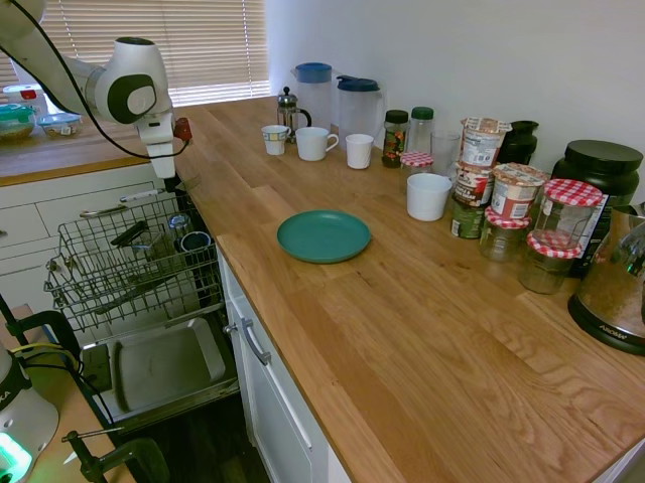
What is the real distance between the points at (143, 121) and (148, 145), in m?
0.051
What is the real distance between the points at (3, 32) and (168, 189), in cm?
47.0
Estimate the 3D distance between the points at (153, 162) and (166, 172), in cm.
3.3
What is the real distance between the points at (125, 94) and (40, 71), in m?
0.137
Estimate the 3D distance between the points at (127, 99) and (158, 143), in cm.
12.1
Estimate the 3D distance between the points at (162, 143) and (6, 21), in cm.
32.7
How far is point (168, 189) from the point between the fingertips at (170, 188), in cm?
1.1
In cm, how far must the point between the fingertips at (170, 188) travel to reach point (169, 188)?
1.1
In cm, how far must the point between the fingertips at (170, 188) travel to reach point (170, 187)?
1.4
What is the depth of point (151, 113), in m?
0.804
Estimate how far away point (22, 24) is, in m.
0.516
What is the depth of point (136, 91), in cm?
71.3
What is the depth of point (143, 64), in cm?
73.6
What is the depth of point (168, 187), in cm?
96.1
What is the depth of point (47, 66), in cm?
67.5
